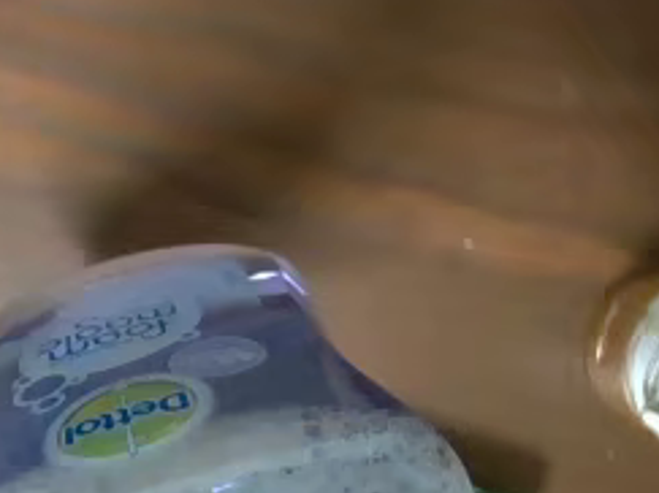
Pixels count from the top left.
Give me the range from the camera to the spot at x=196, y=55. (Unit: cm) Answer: 25.5
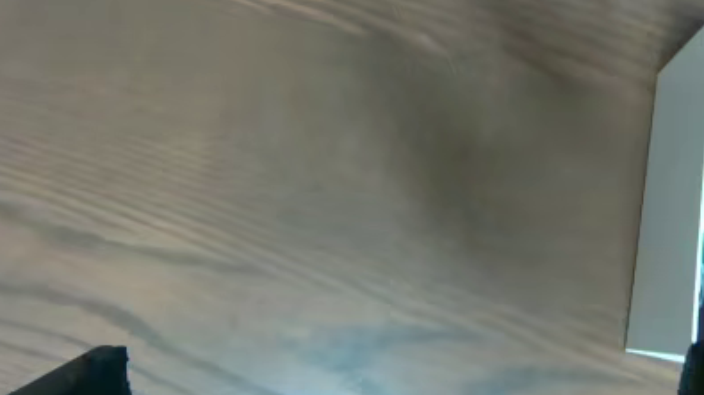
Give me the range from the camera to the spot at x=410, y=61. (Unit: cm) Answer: 40.8
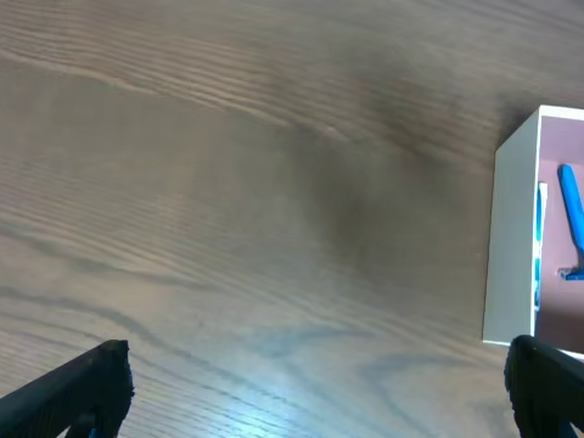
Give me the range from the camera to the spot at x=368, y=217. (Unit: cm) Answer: 38.9
